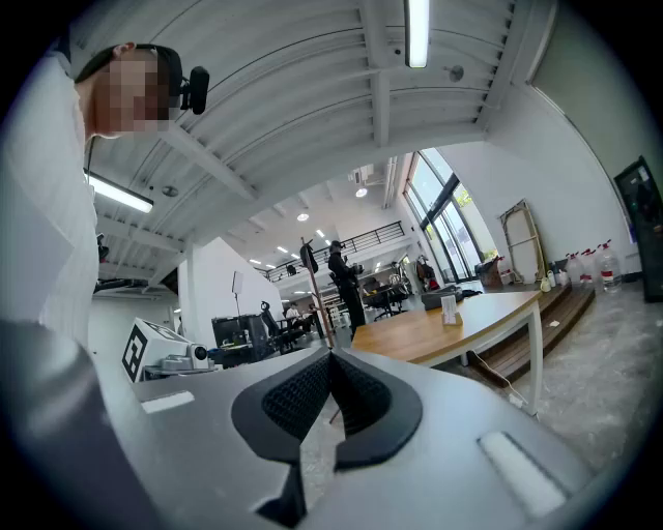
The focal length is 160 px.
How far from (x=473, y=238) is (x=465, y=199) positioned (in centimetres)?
97.1

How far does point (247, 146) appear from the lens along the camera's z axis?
1269 mm

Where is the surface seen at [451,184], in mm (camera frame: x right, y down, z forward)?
(2941, -2095, 3035)

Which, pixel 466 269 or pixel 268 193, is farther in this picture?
pixel 466 269

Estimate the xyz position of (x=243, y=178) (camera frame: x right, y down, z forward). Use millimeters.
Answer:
(-1088, -1146, 1663)

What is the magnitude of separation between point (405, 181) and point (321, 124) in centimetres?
533.7

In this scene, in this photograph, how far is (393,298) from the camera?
2.91 m

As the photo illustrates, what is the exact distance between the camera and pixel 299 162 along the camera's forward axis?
5.606 feet

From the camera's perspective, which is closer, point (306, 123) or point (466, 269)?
point (306, 123)

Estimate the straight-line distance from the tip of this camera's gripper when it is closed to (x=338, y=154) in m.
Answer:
2.19

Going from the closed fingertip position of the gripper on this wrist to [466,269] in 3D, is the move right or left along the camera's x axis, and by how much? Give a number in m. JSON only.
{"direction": "right", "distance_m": 3.897}

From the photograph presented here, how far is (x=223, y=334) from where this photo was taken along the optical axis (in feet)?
7.01

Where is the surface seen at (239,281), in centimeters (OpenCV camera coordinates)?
(-158.0, 19.0, 250.9)

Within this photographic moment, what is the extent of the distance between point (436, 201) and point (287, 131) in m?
4.47

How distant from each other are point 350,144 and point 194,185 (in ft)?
6.49

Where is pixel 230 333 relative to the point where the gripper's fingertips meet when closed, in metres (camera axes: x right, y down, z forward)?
(-1.665, 1.009, 2.155)

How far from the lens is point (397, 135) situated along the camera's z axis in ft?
5.04

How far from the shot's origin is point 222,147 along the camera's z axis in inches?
45.80

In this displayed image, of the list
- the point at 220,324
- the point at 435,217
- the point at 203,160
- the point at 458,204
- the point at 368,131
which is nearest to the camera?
the point at 203,160

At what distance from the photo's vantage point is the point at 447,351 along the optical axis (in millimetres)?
452

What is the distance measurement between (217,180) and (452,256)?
601.3cm

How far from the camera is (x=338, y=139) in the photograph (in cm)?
153.3

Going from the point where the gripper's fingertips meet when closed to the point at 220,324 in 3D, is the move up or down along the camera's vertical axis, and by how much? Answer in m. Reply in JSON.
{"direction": "down", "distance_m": 0.825}

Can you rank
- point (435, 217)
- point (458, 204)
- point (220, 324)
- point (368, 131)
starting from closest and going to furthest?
point (368, 131) → point (220, 324) → point (458, 204) → point (435, 217)

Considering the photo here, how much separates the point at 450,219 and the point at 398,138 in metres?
3.50

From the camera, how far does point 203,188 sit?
1517 millimetres

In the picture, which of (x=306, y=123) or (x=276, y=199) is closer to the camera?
(x=306, y=123)
